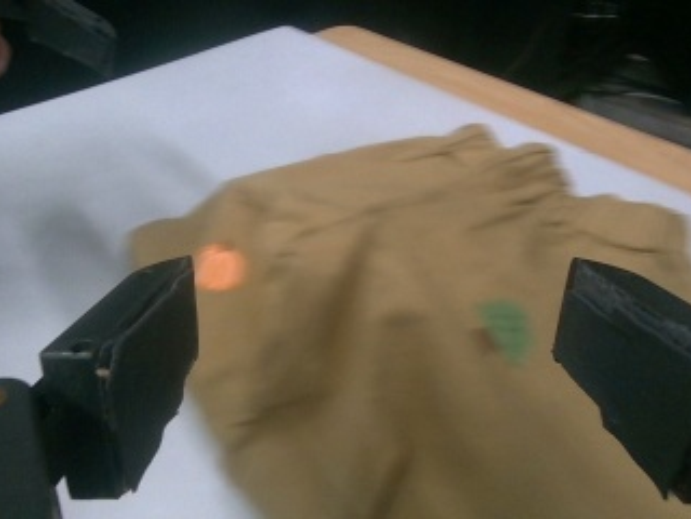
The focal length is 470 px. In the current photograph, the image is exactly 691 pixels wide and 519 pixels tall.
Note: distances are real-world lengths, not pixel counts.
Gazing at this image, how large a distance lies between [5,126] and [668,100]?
204.6 centimetres

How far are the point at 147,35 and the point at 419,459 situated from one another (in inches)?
24.55

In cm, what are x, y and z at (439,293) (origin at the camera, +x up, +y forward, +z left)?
(-1.8, 24.9, -4.9)

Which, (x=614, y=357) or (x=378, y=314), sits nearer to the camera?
(x=614, y=357)

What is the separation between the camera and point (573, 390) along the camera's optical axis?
213 millimetres

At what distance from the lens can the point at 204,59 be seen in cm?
51.6

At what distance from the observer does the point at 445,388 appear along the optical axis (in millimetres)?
215

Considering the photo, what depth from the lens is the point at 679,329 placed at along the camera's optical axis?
7.0 cm

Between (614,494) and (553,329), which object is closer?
(614,494)

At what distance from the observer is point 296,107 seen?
42.8cm

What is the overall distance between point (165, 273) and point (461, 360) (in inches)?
6.74

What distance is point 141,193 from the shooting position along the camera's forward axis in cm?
33.8

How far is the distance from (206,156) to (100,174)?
3.23 inches

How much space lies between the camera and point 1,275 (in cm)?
28.0

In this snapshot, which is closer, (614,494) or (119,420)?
(119,420)

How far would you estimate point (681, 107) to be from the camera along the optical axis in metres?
1.70

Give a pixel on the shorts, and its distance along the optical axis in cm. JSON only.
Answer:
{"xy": [391, 284], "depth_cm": 24.9}

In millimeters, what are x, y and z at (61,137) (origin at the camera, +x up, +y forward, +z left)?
(108, 402, 250)
